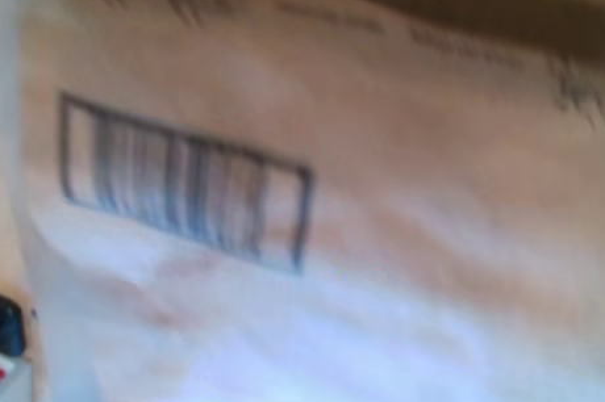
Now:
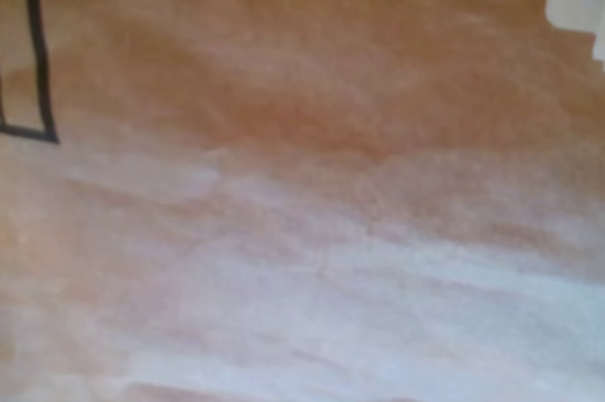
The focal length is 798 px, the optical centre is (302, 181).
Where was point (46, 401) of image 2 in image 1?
out of view
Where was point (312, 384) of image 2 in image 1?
out of view
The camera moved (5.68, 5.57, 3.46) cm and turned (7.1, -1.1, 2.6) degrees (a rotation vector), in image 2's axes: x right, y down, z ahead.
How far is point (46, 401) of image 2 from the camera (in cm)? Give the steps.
Match in image 1: out of view, so can't triangulate
Depth ≈ 26.9 cm
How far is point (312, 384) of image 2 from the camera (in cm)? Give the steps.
Match in image 1: out of view, so can't triangulate
Depth ≈ 21.5 cm
